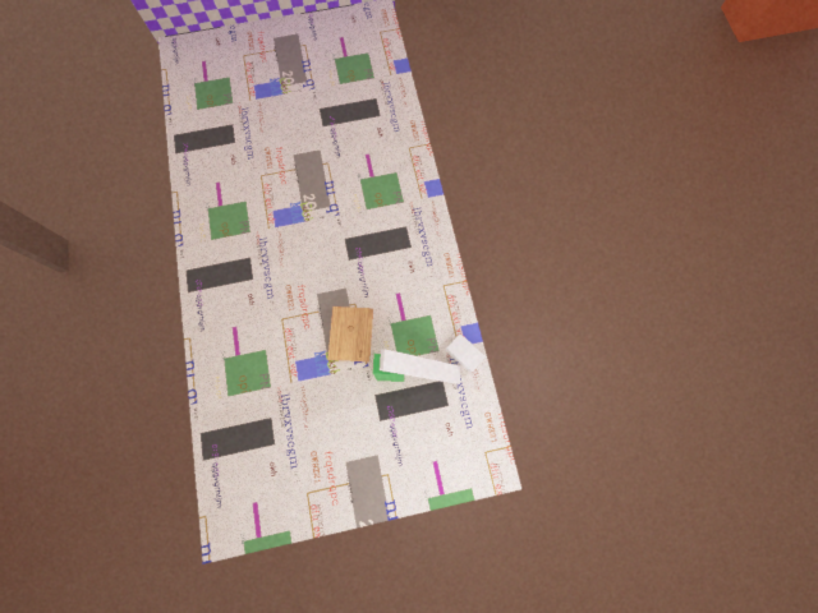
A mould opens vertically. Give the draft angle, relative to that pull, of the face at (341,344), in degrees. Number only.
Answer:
90
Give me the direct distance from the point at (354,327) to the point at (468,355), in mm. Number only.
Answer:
273
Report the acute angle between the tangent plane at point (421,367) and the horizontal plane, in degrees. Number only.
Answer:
47
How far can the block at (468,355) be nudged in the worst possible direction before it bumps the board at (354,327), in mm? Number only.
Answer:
176
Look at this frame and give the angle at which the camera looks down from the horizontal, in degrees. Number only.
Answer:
74
